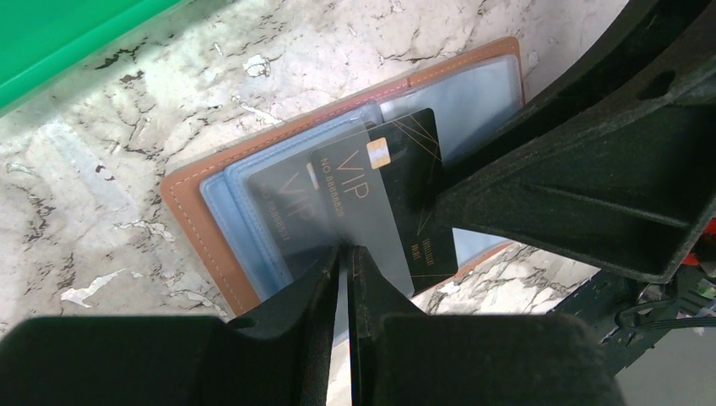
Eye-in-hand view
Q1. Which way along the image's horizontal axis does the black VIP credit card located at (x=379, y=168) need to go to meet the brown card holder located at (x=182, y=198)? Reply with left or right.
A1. Left

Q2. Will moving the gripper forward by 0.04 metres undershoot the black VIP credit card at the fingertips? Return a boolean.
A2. False

